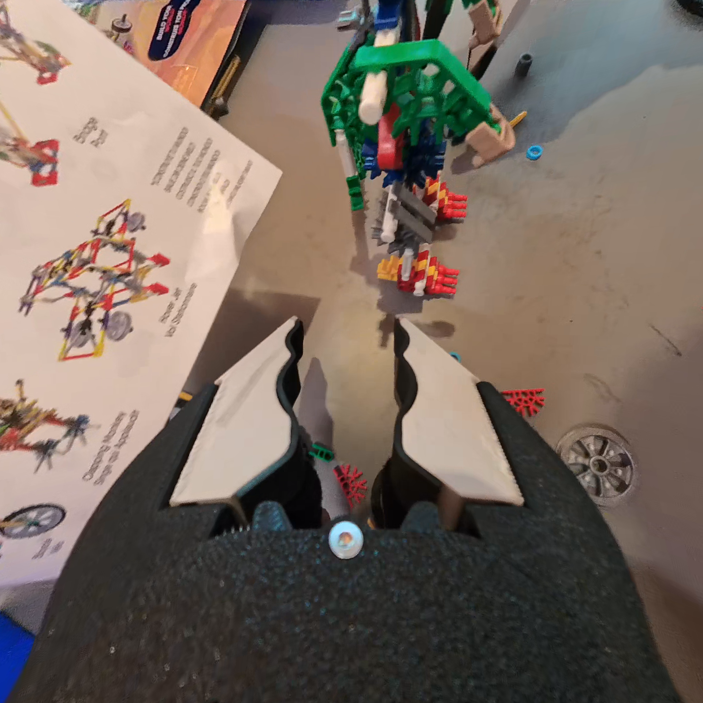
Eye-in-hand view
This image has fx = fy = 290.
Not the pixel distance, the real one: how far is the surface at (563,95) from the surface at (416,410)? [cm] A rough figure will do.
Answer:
28cm
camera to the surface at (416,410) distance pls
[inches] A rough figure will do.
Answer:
Roughly 3in from the viewpoint.
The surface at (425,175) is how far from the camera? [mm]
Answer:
Approximately 145mm.
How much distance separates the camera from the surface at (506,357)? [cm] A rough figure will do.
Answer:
Roughly 18cm.
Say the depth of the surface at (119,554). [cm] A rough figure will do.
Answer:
5cm or so.
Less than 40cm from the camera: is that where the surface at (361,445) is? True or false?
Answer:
True.
